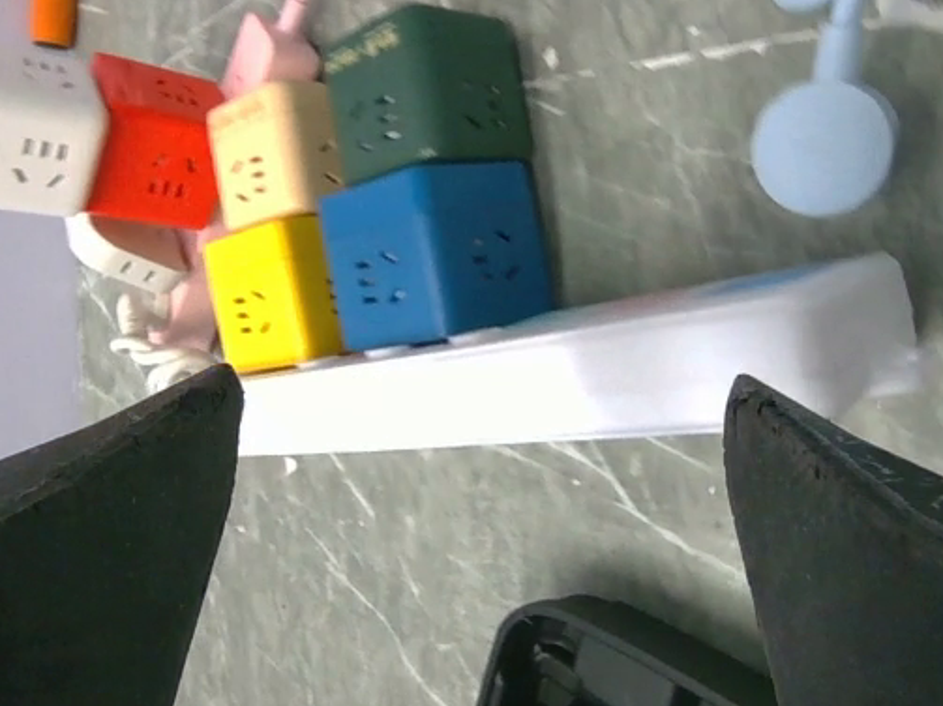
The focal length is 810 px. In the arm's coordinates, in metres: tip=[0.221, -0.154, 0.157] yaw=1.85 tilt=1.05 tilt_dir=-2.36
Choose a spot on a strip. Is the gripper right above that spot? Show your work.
Strip: at (567, 382)
Where the gripper would land: (642, 365)
Error right in the image ≈ -0.023 m
Error up in the image ≈ -0.006 m
Image right, in the arm's axes = (cos(yaw), sin(yaw)) = (cos(1.85), sin(1.85)) = (-0.276, 0.961)
Image up, in the arm's axes = (-sin(yaw), cos(yaw)) = (-0.961, -0.276)
Move = error right × image right + error up × image up = -0.023 × (-0.276, 0.961) + (-0.006) × (-0.961, -0.276) = (0.012, -0.020) m
New position = tip + move = (0.221, -0.154) + (0.012, -0.020) = (0.233, -0.174) m
Distance to move = √(0.012² + (-0.020)²) = 0.023 m
Lined up (within 0.02 m)? 0.023 ≥ 0.02, so no
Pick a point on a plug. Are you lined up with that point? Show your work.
Plug: at (827, 148)
Where the gripper would land: (642, 365)
Error right in the image ≈ 0.025 m
Error up in the image ≈ 0.055 m
Image right, in the arm's axes = (cos(yaw), sin(yaw)) = (cos(1.85), sin(1.85)) = (-0.276, 0.961)
Image up, in the arm's axes = (-sin(yaw), cos(yaw)) = (-0.961, -0.276)
Move = error right × image right + error up × image up = 0.025 × (-0.276, 0.961) + 0.055 × (-0.961, -0.276) = (-0.060, 0.009) m
New position = tip + move = (0.221, -0.154) + (-0.060, 0.009) = (0.161, -0.145) m
Distance to move = √((-0.060)² + 0.009²) = 0.061 m
Lined up (within 0.02 m)? 0.061 ≥ 0.02, so no
